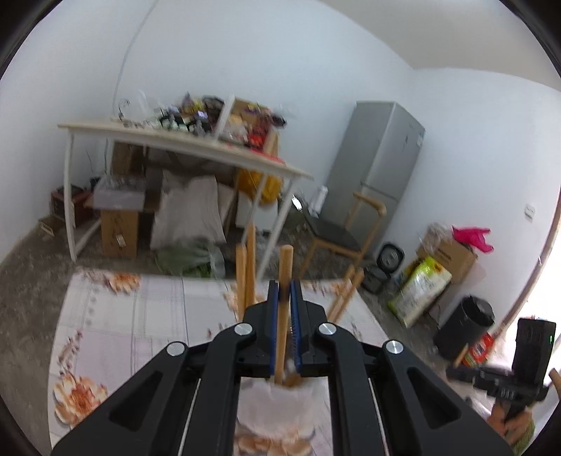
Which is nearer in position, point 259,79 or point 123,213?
point 123,213

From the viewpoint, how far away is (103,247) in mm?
893

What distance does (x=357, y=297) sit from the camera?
628mm

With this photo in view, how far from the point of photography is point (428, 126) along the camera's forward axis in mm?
1779

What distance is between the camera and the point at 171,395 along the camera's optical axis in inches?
1.81

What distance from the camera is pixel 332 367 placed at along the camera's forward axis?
0.221 ft

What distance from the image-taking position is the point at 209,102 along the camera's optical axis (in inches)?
58.70

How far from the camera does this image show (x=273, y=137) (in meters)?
1.191

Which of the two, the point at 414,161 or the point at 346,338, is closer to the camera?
the point at 346,338

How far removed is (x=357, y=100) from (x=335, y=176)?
0.966 m

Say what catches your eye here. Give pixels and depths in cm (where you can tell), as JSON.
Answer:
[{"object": "black bin", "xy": [465, 326]}, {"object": "wooden chopstick", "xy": [285, 260], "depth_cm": 13.8}, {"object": "grey fridge", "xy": [378, 157], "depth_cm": 170.4}, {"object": "white pleated utensil holder", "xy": [276, 403], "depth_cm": 13.1}]

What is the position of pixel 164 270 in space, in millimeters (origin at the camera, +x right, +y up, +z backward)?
(-612, -179, -1011)

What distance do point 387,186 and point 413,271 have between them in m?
0.874

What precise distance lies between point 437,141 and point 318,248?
5.796ft

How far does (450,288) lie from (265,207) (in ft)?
5.969

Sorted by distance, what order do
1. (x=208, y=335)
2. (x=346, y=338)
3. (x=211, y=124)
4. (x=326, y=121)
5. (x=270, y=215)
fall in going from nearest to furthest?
(x=346, y=338), (x=208, y=335), (x=211, y=124), (x=270, y=215), (x=326, y=121)

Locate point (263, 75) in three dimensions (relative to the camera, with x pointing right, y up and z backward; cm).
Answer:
(-16.7, 153.0, -163.2)

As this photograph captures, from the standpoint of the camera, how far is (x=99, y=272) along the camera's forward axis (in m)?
0.318
